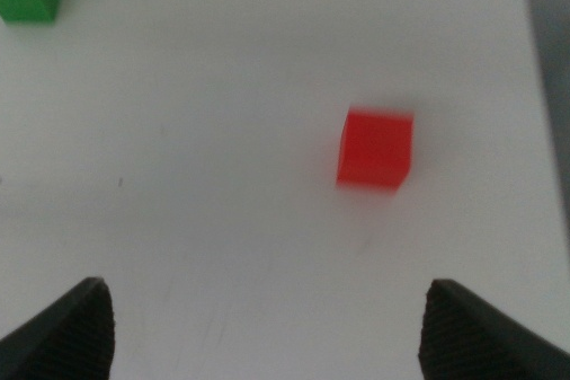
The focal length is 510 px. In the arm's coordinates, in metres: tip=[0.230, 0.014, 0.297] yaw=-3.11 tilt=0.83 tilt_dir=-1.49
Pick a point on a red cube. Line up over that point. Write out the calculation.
Red cube: at (375, 149)
Going straight down, the gripper lands: below the image
Error right in the image ~ 0.081 m
Error up in the image ~ 0.168 m
Image right, in the arm's axes = (cos(yaw), sin(yaw)) = (cos(-3.11), sin(-3.11)) = (-1.000, -0.032)
Image up, in the arm's axes = (-sin(yaw), cos(yaw)) = (0.032, -1.000)
Move = error right * image right + error up * image up = 0.081 * (-1.000, -0.032) + 0.168 * (0.032, -1.000) = (-0.076, -0.171) m
Goal = tip + move = (0.230, 0.014) + (-0.076, -0.171) = (0.154, -0.157) m
Length of the move = sqrt((-0.076)**2 + (-0.171)**2) = 0.187 m
Lined up before the move (within 0.02 m)? 0.187 >= 0.02, so no
